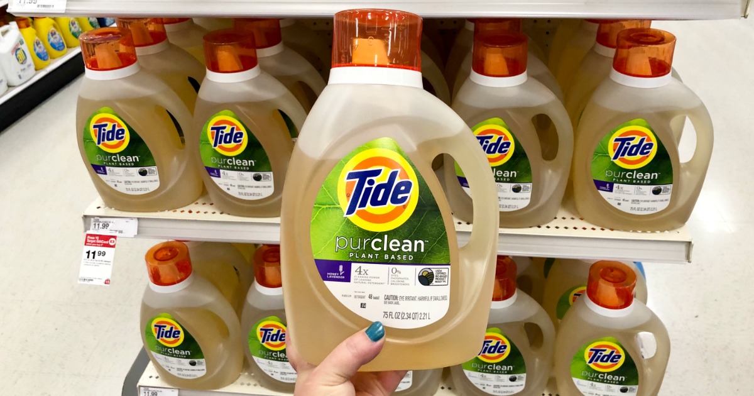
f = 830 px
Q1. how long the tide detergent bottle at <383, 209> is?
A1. Around 316 millimetres, longest side.

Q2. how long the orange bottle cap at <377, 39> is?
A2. Around 75 millimetres, longest side.

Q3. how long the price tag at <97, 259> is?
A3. Around 63 millimetres, longest side.

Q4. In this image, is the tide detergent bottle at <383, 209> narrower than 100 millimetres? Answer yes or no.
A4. no

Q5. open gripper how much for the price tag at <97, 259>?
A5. 38 millimetres

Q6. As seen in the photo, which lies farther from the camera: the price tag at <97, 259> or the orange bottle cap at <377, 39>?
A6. Probably the price tag.

